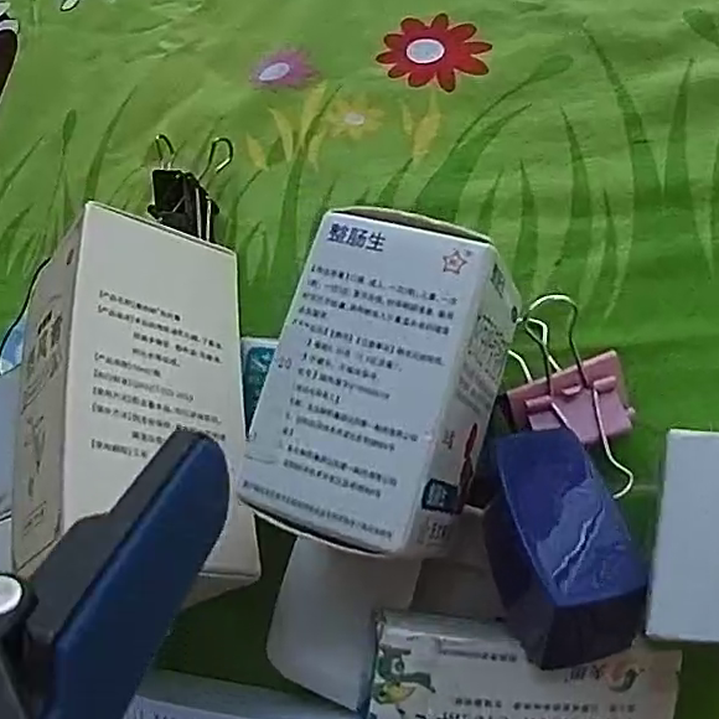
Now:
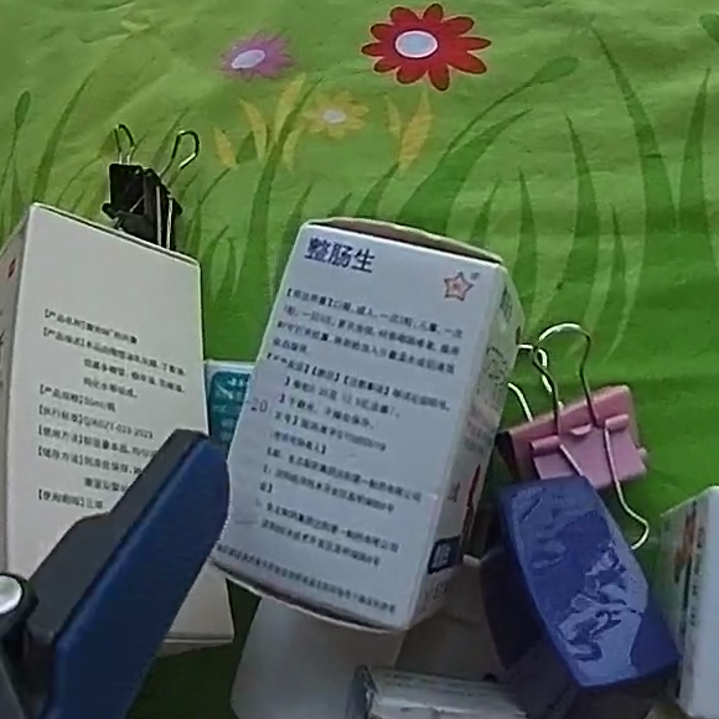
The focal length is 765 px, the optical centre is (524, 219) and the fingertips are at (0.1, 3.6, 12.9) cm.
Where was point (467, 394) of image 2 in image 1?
[459, 352]
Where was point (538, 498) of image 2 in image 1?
[524, 447]
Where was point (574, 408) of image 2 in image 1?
[566, 371]
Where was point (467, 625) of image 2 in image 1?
[476, 572]
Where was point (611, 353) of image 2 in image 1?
[603, 322]
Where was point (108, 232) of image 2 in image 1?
[154, 227]
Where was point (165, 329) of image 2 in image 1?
[205, 309]
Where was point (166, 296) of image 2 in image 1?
[207, 282]
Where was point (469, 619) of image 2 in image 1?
[476, 566]
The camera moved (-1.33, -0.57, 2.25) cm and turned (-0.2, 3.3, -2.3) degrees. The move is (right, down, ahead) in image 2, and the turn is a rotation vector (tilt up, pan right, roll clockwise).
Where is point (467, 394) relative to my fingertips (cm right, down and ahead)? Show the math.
Match in image 1: (459, 352)
Lens distortion: small
Without the rotation = (459, 352) rotated by (0.2, -3.3, 2.3) degrees = (409, 347)
Parallax in x = 409 - 467 = -58 px
Pixels from centre = 409 - 524 = -115 px
Depth = (focal length × move right - pixels from centre × move ahead) / parallax = (765 × (-1.33) - (-115) × 2.25) / (-58) = (-1017.45 - (-258.75)) / (-58) = -758.7 / (-58) = 13.1 cm
Right of the camera = (x - centre x) × depth / focal length = (467 - 524) × 13.1 / 765 = -1.0 cm
Down from the camera = (y - centre y) × depth / focal length = (394 - 219) × 13.1 / 765 = 3.0 cm
Offset = (right, down, depth) - fingertips = (-1.0, 3.0, 13.1) - (0.1, 3.6, 12.9) = (-1.1, -0.6, 0.2) cm
Is that point where the fingertips would close? yes
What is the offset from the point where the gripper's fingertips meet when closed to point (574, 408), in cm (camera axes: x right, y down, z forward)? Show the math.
Match in image 1: (566, 371)
Lens distortion: small
Without the rotation = (566, 371) rotated by (0.2, -3.3, 2.3) degrees = (516, 369)
Parallax in x = 516 - 574 = -58 px
Pixels from centre = 516 - 524 = -8 px
Depth = (focal length × move right - pixels from centre × move ahead) / parallax = (765 × (-1.33) - (-8) × 2.25) / (-58) = (-1017.45 - (-18)) / (-58) = -999.45 / (-58) = 17.2 cm
Right of the camera = (x - centre x) × depth / focal length = (574 - 524) × 17.2 / 765 = 1.1 cm
Down from the camera = (y - centre y) × depth / focal length = (408 - 219) × 17.2 / 765 = 4.2 cm
Offset = (right, down, depth) - fingertips = (1.1, 4.2, 17.2) - (0.1, 3.6, 12.9) = (1.0, 0.6, 4.3) cm
Is that point where the fingertips would close? no
